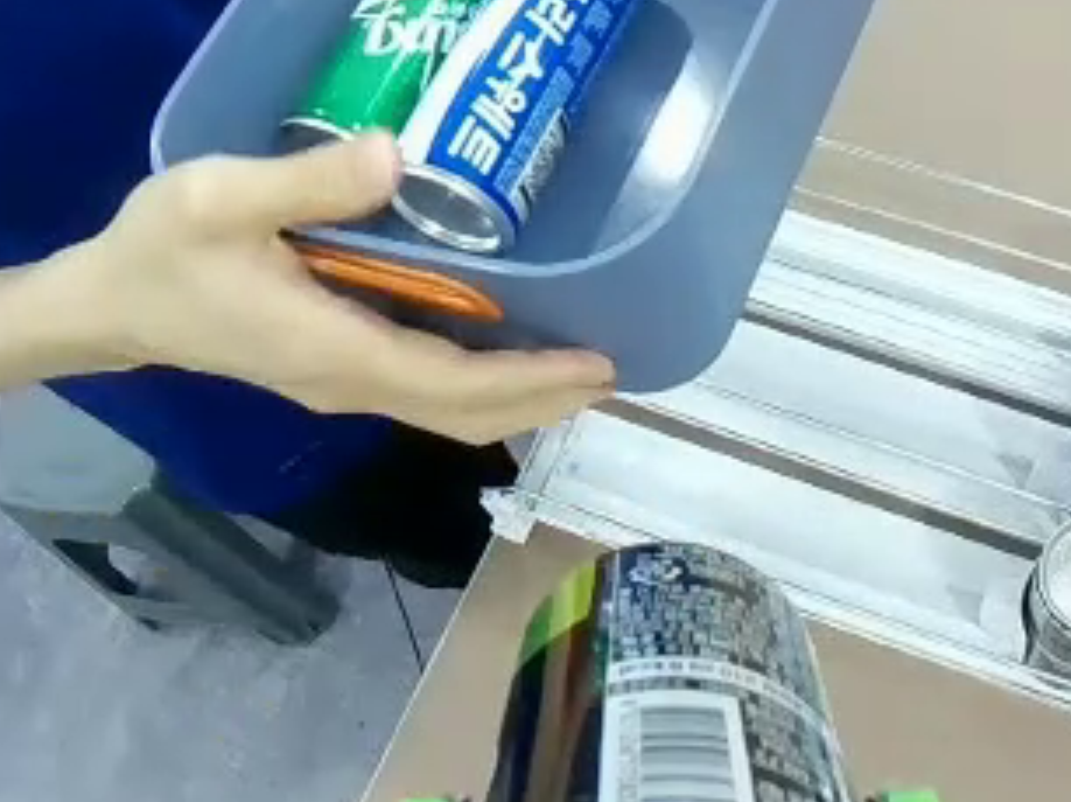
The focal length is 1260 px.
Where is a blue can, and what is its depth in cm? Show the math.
Location: (540, 50)
Edge pixels: (459, 35), (583, 101)
Span in pixels = √((583 − 459)² + (101 − 35)²) = 140 px
Actual span ≈ 5.1 cm
Distance from the camera = focal length × actual span ÷ span in pixels = 1260 × 5.1 ÷ 140 = 45.9 cm
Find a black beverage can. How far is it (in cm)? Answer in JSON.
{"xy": [673, 775], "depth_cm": 12.5}
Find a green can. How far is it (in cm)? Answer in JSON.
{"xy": [400, 8], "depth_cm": 44.9}
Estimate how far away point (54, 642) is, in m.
1.644
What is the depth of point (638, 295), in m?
0.378
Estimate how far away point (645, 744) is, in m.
0.131
